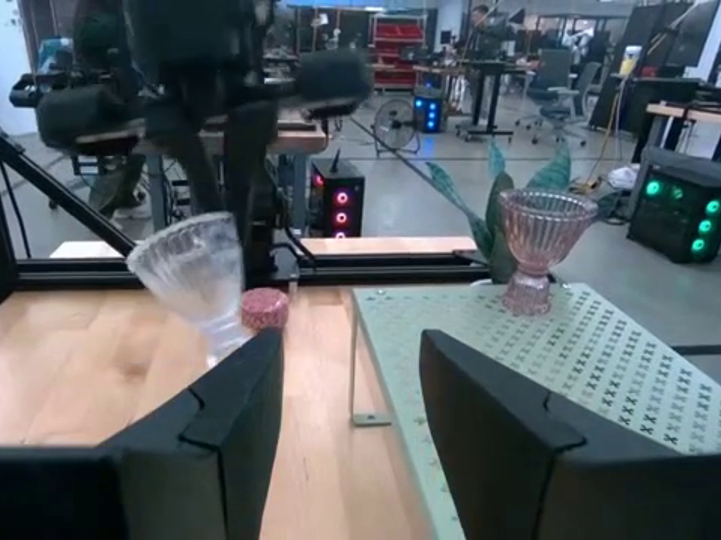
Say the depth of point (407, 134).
207.0in
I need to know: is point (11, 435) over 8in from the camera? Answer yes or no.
yes
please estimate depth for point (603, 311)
16.1in
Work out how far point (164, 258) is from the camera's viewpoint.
10.4in
